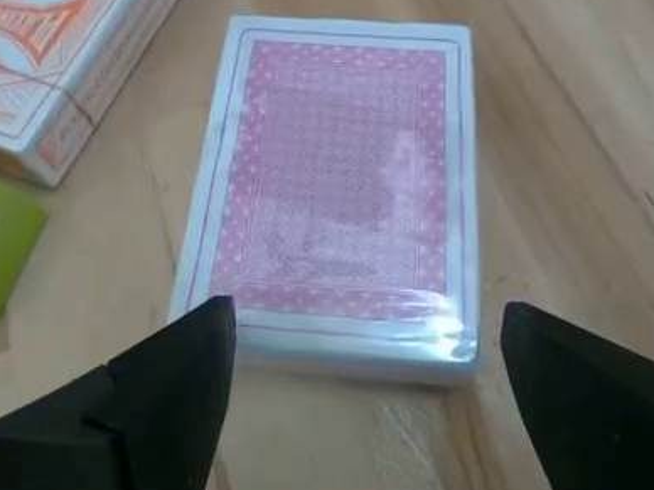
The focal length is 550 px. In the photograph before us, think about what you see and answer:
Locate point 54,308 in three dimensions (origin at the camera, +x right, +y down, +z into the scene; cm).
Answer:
(-6.9, 1.6, 13.8)

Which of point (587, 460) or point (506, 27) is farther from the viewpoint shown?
point (506, 27)

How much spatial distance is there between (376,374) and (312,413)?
0.018m

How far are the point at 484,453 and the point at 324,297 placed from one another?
1.98 inches

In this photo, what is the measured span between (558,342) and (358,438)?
5.6 centimetres

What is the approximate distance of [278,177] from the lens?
129 mm

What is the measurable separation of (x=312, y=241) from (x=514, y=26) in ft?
0.342

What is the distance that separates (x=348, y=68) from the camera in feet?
0.464

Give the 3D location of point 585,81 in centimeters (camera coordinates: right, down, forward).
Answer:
(7.7, -4.9, 16.2)

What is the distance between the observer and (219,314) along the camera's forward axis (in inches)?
3.84

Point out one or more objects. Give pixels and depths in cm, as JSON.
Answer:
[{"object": "orange-printed card box", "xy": [16, 26], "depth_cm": 14.9}]

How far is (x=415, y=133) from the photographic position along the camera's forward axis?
0.133 m

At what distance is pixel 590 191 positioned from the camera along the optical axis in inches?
5.83

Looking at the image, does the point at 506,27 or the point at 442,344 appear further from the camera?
the point at 506,27

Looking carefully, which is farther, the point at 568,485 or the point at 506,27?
the point at 506,27

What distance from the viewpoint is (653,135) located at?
0.155 metres

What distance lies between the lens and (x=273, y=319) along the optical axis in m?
0.116

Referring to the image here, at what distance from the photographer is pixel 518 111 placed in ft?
0.520
